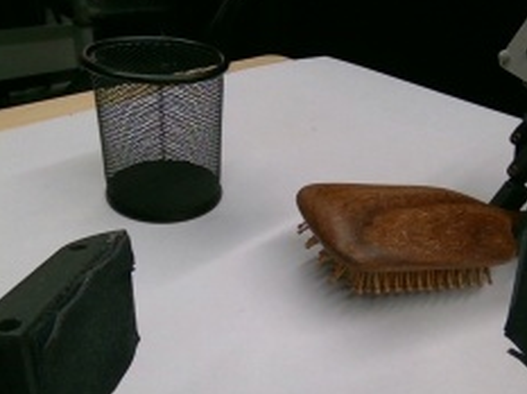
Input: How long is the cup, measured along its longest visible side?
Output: approx. 5.0 inches
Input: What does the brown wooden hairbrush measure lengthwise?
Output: approx. 5.1 inches
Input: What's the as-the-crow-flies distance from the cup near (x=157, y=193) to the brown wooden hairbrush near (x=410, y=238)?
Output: approx. 6.5 inches
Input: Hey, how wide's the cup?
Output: approx. 2.9 inches
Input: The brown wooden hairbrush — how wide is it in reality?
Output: approx. 2.6 inches
